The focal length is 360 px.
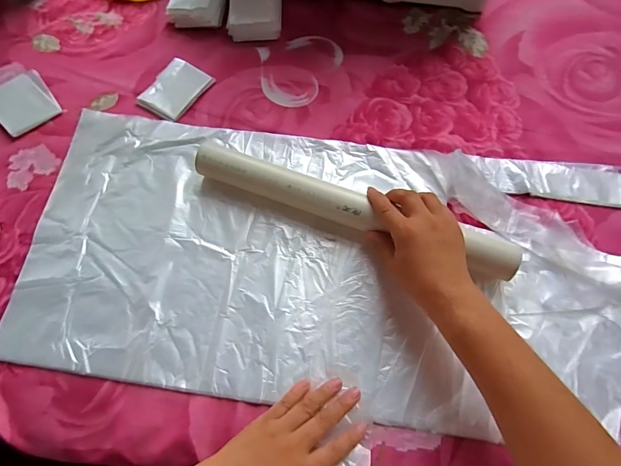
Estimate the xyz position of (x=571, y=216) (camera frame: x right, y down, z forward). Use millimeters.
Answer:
(302, -18, 413)

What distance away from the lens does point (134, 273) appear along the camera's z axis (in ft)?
1.29

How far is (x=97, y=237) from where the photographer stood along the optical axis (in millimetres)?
409

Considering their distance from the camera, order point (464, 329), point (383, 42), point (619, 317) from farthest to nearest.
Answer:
point (383, 42)
point (619, 317)
point (464, 329)

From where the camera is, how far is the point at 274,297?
380 mm

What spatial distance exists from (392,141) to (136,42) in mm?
377

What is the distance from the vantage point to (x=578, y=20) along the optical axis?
1.694 feet

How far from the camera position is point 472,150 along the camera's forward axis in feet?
1.47

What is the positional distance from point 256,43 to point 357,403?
0.47m

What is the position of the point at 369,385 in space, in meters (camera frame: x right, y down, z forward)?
(0.058, 0.150, 0.347)

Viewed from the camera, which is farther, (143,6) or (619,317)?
(143,6)

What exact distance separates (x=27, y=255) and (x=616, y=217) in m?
0.66

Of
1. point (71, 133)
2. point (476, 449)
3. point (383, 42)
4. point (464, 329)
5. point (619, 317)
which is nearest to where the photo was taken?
point (464, 329)

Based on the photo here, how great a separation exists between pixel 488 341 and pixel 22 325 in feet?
1.48

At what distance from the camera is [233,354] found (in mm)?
361

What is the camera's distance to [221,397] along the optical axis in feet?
1.14

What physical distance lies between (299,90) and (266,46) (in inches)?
3.49

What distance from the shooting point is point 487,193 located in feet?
1.31

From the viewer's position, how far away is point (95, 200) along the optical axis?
0.42m

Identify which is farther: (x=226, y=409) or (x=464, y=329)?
(x=226, y=409)

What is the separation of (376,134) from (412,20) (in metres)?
0.21

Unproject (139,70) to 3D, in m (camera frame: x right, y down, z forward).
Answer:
(-0.226, -0.214, 0.491)

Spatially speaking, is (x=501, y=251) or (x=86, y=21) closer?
(x=501, y=251)
